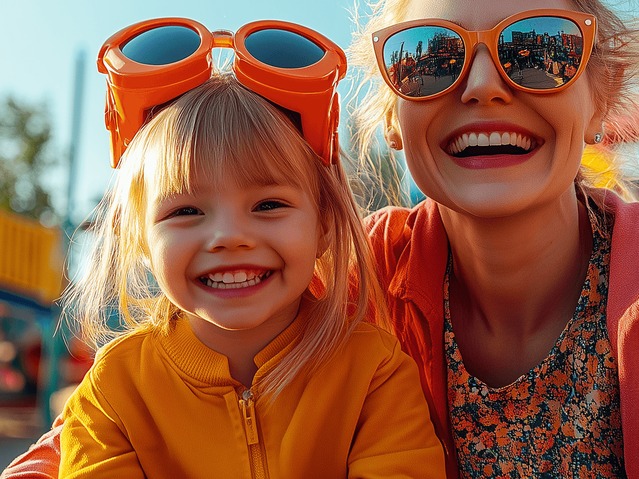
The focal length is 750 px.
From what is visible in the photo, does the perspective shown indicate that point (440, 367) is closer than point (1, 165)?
Yes

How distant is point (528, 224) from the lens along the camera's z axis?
60.1 inches

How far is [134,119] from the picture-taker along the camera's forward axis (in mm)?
1561

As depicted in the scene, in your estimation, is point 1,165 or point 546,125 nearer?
point 546,125

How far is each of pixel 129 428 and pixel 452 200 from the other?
0.75 m

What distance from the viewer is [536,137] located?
146 centimetres

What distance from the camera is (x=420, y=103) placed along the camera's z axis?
4.79 feet

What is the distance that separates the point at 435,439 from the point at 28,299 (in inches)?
393

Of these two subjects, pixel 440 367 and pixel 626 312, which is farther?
pixel 440 367

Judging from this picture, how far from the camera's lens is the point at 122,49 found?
5.13ft

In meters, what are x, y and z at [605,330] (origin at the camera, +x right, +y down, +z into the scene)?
(0.57, 0.18, 1.50)

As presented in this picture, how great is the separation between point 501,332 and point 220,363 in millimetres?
617

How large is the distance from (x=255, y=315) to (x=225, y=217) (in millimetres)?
191

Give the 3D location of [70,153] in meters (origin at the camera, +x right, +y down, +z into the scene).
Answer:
(-3.63, -1.28, 10.91)

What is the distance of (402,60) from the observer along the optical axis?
148 cm

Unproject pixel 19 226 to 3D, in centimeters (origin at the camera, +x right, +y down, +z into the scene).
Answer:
(-429, -20, 1071)

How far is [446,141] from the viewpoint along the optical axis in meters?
1.48

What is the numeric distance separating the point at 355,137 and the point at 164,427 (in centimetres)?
103

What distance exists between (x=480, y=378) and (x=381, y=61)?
2.29 ft

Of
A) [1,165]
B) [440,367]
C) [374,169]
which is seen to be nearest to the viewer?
[440,367]

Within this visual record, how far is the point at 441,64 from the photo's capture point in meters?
1.44

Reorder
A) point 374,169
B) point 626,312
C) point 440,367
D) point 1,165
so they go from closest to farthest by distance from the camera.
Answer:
point 626,312 < point 440,367 < point 374,169 < point 1,165

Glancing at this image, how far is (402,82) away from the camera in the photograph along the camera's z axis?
1.48 meters
